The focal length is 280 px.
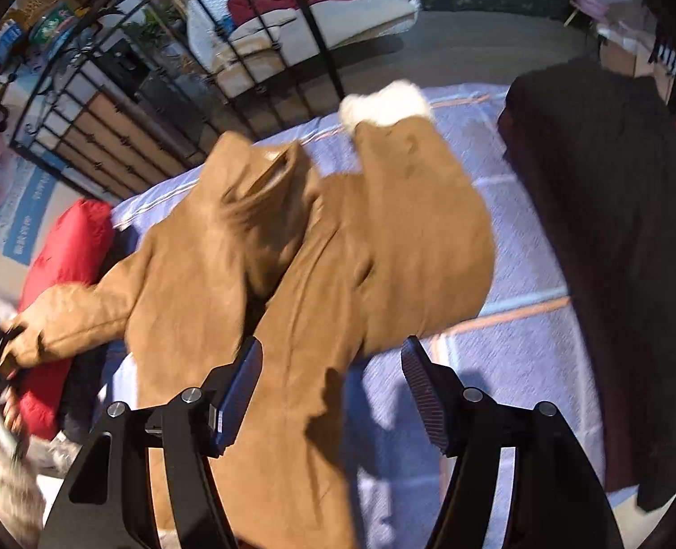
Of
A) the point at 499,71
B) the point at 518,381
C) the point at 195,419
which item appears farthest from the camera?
the point at 499,71

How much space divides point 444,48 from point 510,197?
1.468 m

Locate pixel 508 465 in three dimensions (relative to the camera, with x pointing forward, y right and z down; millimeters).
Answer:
(194, 180, 201)

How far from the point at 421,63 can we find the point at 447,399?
1.560 metres

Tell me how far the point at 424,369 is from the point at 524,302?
0.227m

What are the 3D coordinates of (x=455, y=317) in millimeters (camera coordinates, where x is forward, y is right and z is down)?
(259, 119, 44)

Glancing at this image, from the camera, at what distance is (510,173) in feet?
0.940

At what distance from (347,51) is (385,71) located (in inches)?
14.84

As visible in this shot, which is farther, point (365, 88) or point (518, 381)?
point (365, 88)

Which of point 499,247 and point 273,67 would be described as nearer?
point 499,247

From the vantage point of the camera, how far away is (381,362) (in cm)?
27.7

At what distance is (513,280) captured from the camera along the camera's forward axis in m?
0.256

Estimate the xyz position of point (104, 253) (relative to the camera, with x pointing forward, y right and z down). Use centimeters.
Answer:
(42.3, -49.3, -4.2)

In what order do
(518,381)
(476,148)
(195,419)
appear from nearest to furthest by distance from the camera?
(195,419), (518,381), (476,148)

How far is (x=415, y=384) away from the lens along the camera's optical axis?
0.100 m

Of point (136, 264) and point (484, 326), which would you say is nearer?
point (484, 326)

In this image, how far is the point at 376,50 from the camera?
1.184m

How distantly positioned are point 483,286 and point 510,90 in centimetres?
26.3

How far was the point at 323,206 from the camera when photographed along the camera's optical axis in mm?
308

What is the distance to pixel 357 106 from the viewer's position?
339mm

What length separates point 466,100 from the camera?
33.6 cm

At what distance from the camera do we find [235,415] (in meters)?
0.078

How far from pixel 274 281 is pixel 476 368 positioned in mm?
239
